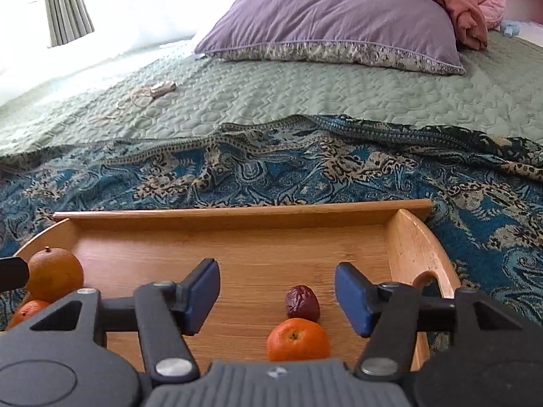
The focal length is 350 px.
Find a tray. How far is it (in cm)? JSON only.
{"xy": [235, 213], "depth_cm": 29.8}
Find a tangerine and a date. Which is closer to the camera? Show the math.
Tangerine: pixel (297, 340), depth ~ 17.9 cm
Date: pixel (303, 302), depth ~ 21.2 cm
Comparison: 17.9 < 21.2
Answer: tangerine
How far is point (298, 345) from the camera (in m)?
0.176
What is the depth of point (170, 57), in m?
1.139
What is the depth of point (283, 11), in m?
0.786
